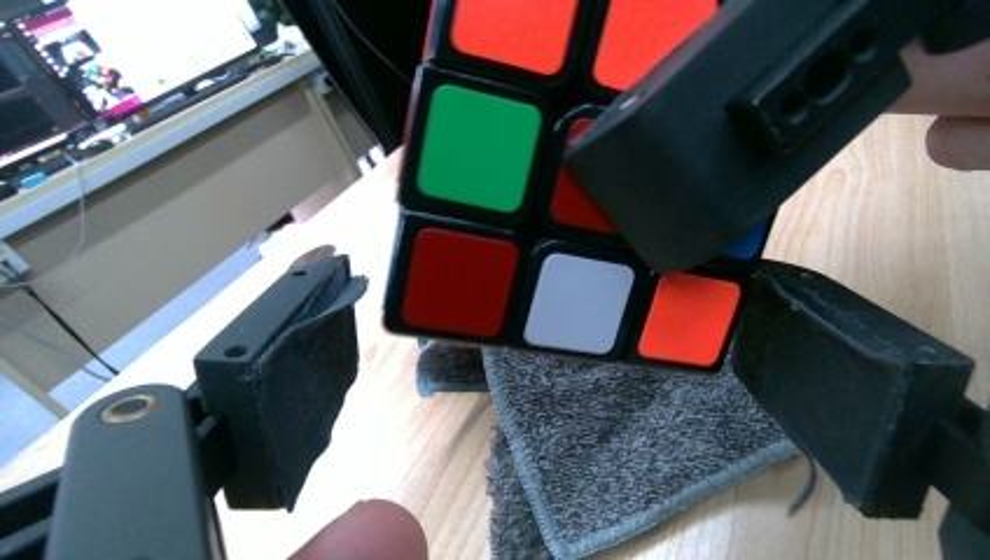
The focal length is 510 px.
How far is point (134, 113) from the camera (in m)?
1.644
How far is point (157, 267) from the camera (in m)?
1.423
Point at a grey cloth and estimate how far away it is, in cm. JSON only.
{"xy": [624, 439], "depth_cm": 18.5}
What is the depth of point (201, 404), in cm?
7.0
